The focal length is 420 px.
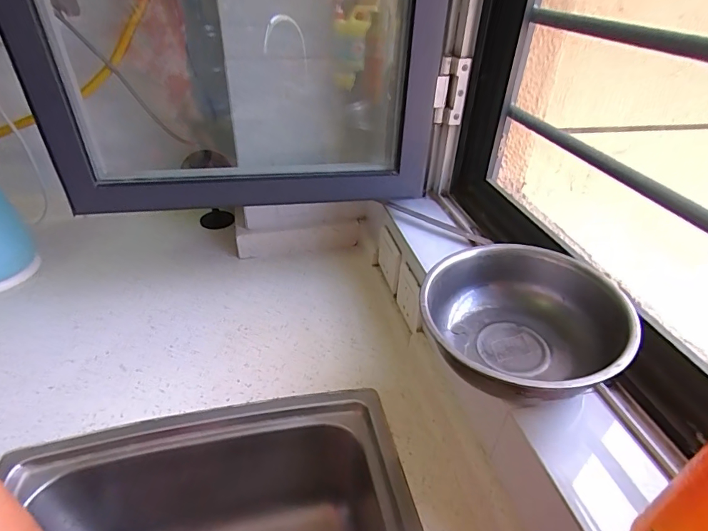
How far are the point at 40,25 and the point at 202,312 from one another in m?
0.426

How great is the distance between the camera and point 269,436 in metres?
0.557

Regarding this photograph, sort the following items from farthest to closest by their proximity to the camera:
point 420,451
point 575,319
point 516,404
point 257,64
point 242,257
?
point 242,257 → point 257,64 → point 420,451 → point 575,319 → point 516,404

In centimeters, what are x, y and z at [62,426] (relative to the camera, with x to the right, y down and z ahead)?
(-35.9, 19.8, 51.8)

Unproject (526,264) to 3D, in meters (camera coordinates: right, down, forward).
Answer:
(0.201, -0.001, 0.492)

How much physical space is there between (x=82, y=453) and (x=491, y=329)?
0.502 meters

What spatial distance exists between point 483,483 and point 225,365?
36.8cm

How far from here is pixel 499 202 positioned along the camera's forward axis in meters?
0.647

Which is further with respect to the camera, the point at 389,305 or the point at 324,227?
the point at 324,227

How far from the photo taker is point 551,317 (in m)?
0.468

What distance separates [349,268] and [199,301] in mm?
274

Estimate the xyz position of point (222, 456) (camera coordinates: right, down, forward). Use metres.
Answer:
(-0.174, 0.252, 0.557)

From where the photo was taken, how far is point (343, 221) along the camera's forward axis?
840 millimetres

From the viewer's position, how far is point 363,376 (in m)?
0.594

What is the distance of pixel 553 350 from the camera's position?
44.7 centimetres

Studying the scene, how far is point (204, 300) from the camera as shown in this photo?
72.2cm

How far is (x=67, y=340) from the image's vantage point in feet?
2.066

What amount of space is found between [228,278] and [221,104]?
87.9 cm

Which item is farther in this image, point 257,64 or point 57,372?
point 257,64

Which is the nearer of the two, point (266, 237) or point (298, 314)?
point (298, 314)

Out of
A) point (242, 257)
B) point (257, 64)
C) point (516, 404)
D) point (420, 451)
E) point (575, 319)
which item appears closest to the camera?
point (516, 404)

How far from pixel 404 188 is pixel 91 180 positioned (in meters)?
0.451

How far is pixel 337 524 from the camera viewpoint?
24.51 inches
